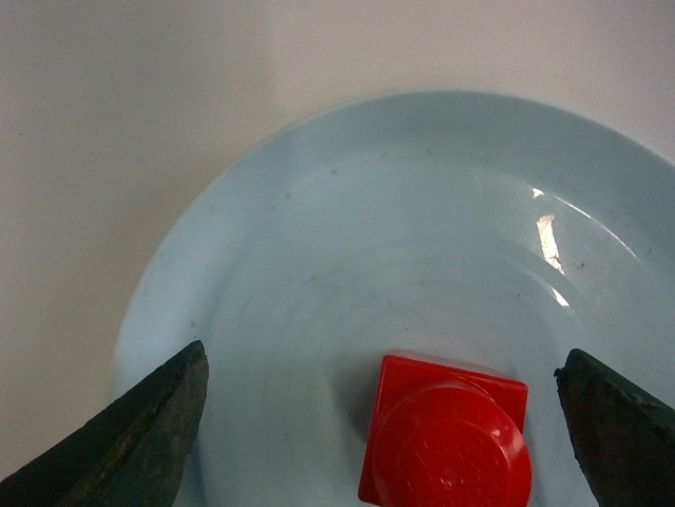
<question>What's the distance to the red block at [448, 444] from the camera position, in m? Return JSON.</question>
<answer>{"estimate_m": 0.079}</answer>
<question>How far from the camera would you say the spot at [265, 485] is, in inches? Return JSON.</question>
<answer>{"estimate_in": 4.8}</answer>
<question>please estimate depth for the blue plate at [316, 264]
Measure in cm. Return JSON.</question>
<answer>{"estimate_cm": 13.1}</answer>
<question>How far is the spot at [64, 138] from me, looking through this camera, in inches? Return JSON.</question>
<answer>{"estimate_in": 6.2}</answer>
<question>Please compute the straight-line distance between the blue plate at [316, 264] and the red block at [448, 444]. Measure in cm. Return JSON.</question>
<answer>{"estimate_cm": 6.8}</answer>
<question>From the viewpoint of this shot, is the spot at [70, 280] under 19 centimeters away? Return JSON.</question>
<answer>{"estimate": true}</answer>
